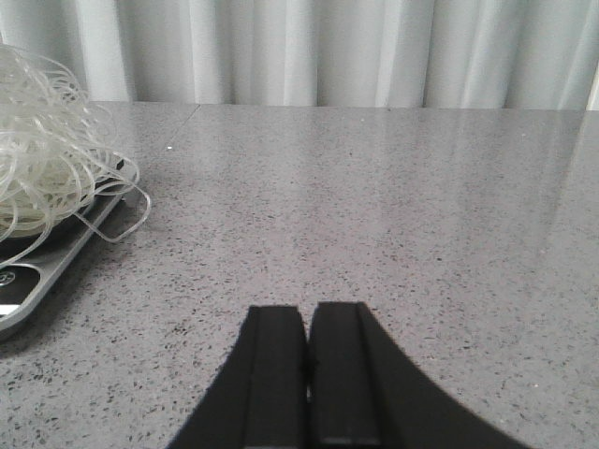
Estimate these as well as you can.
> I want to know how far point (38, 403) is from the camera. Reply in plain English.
I'd estimate 0.20 m.
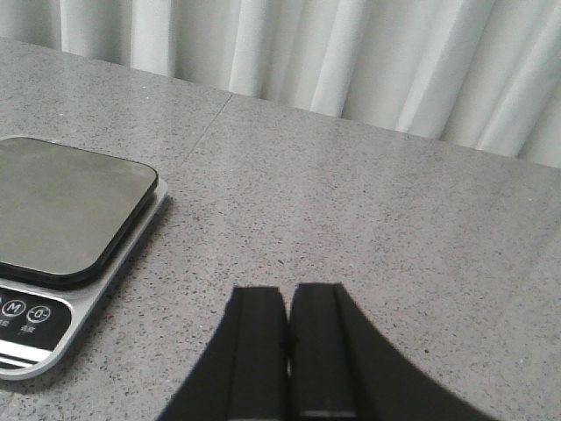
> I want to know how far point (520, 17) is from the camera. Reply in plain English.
I'd estimate 0.57 m.
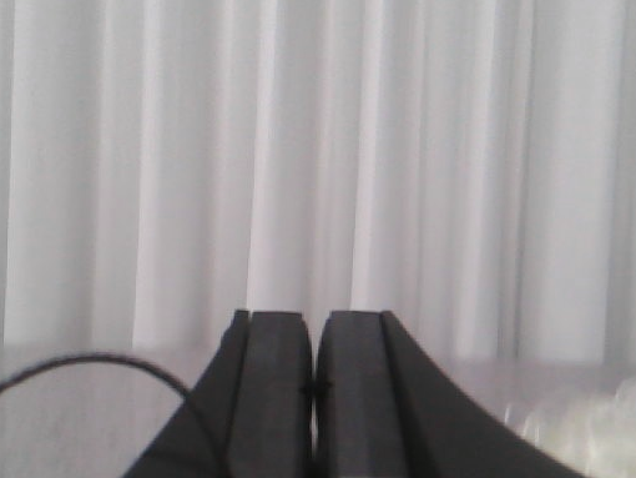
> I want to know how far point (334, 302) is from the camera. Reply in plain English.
I'd estimate 0.77 m.
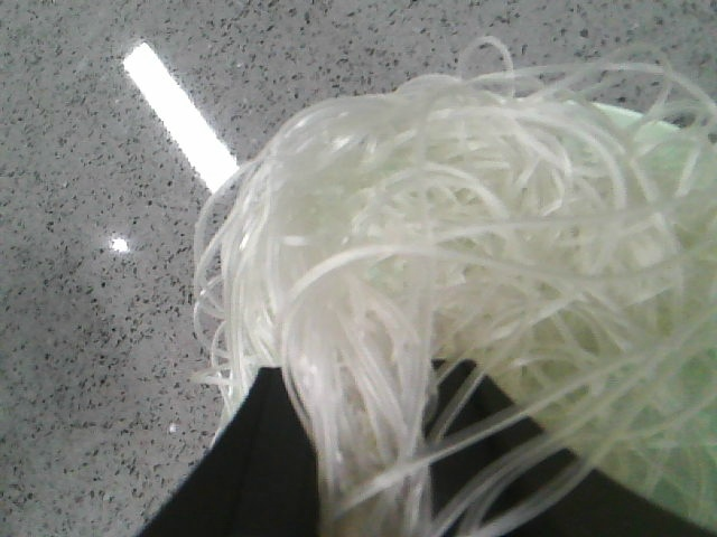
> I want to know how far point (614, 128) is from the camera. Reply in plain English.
I'd estimate 0.16 m.
